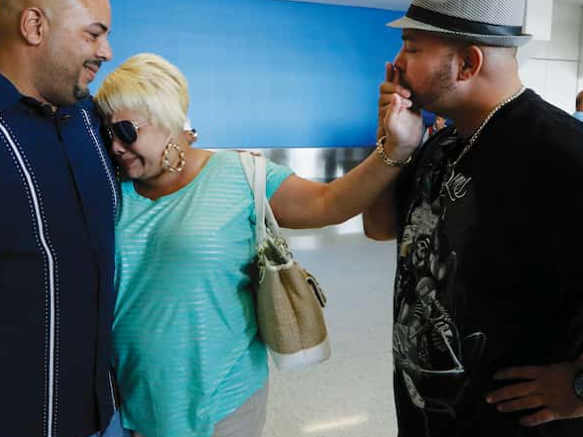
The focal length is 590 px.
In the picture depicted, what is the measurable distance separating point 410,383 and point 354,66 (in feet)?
31.5

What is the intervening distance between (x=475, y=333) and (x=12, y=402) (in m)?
0.95

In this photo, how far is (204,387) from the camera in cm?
140

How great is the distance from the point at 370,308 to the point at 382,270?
3.92ft

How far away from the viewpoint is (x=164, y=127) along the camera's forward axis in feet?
4.72

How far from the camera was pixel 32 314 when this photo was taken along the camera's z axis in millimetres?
1185

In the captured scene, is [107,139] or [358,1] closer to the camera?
[107,139]

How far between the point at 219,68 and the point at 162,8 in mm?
1267

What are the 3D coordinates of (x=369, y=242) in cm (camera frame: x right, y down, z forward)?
(89, 27, 685)

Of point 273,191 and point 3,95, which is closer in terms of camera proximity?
point 3,95

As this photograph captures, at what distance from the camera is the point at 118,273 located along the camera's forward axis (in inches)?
55.8

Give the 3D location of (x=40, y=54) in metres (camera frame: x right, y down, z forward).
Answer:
(-0.54, -0.35, 1.26)

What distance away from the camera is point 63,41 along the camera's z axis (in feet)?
4.14

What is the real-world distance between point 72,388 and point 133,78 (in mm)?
724

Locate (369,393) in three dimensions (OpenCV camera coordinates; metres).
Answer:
(0.40, 0.91, 3.13)

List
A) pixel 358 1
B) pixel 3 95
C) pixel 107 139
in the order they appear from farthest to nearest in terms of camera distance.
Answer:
1. pixel 358 1
2. pixel 107 139
3. pixel 3 95

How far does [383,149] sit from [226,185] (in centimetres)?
39

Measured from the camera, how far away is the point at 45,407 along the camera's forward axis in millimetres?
1228

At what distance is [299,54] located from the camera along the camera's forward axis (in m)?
10.0

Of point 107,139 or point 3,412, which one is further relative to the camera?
point 107,139

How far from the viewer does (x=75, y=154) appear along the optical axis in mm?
1293

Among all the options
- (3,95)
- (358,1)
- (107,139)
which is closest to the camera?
(3,95)

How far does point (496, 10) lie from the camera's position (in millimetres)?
1221
